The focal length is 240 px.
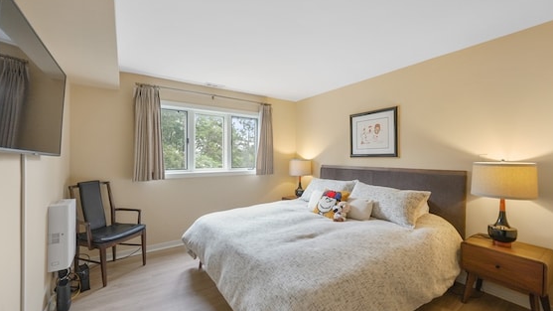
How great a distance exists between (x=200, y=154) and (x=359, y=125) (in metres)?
2.47

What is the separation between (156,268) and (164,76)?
2.47m

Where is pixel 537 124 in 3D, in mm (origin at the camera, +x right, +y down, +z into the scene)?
(2213, -257, 1974)

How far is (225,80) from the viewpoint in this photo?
11.4 feet

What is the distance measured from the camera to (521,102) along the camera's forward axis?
2062 millimetres

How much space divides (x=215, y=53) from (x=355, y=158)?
92.4 inches

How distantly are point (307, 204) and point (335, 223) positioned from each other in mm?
881

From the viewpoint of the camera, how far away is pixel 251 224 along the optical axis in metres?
2.27

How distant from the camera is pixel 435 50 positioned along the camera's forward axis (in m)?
2.49

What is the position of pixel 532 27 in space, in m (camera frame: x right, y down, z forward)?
(2.19, -1.09, 2.03)

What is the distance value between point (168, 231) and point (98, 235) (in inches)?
40.4

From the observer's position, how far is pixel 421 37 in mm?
2230

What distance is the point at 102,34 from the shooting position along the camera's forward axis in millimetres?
1804

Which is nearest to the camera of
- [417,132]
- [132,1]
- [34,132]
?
[34,132]

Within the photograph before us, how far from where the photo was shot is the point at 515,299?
6.63ft

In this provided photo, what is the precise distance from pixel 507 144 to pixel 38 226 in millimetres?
3905

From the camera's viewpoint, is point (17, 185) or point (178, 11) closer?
point (17, 185)

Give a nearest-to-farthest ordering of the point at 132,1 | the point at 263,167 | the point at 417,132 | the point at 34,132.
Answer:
1. the point at 34,132
2. the point at 132,1
3. the point at 417,132
4. the point at 263,167

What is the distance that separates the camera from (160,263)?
9.39 ft

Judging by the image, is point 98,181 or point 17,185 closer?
point 17,185

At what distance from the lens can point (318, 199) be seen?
9.57ft

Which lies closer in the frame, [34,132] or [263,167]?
[34,132]

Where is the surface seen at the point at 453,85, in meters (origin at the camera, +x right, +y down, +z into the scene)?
(1.88, -0.73, 2.51)
